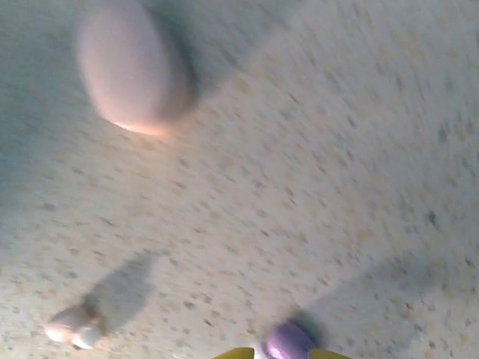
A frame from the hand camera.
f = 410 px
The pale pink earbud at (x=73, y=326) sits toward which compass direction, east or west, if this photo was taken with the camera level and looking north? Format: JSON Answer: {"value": "west"}
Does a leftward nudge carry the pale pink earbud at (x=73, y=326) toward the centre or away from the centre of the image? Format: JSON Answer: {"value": "away from the centre"}
